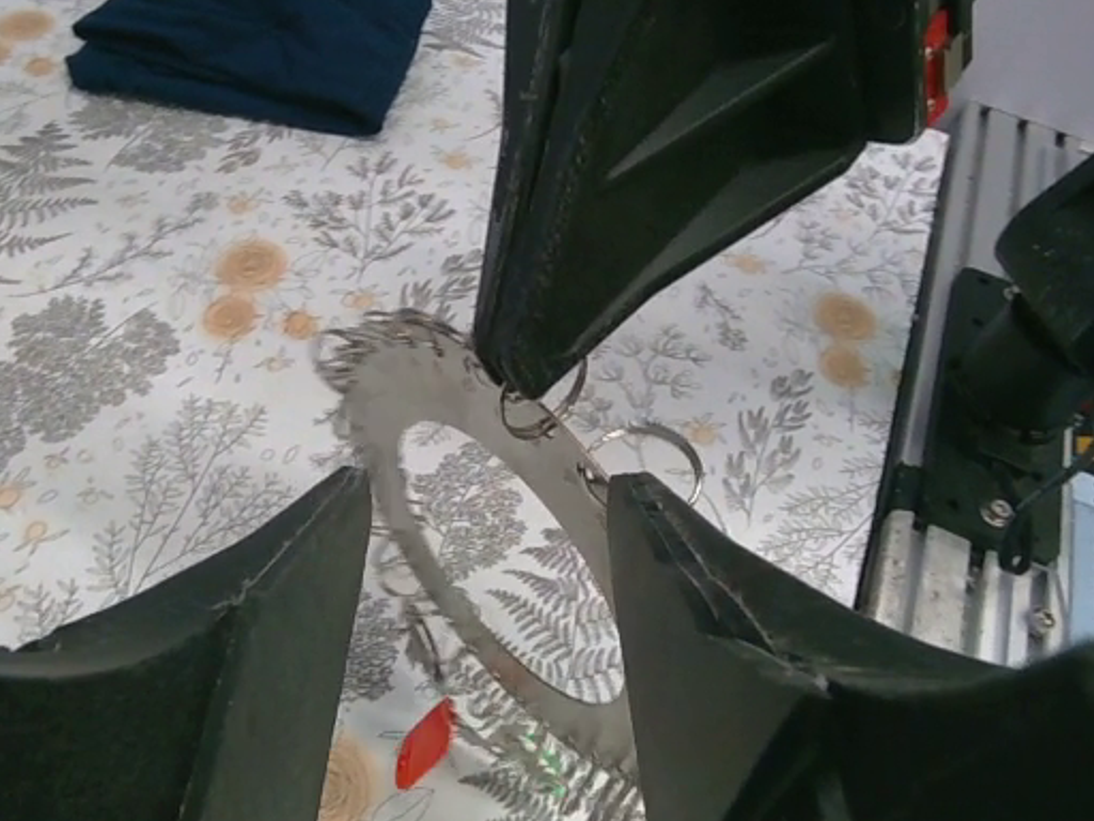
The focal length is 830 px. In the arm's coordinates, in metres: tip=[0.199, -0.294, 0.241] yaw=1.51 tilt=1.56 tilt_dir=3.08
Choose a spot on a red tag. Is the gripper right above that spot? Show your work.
Red tag: pixel (426, 742)
Where the gripper would land: (433, 800)
Offset right in the picture ≈ -0.003 m
Offset up in the picture ≈ 0.020 m
Picture right, in the arm's axes = (cos(yaw), sin(yaw)) = (cos(1.51), sin(1.51)) = (0.061, 0.998)
Picture up, in the arm's axes = (-sin(yaw), cos(yaw)) = (-0.998, 0.061)
Move = offset right × picture right + offset up × picture up = -0.003 × (0.061, 0.998) + 0.020 × (-0.998, 0.061) = (-0.020, -0.002) m
Target = tip + move = (0.199, -0.294) + (-0.020, -0.002) = (0.179, -0.296) m
Length of the move = √((-0.020)² + (-0.002)²) = 0.02010 m
Lined up (within 0.02 m)? 0.02010 ≥ 0.02, so no
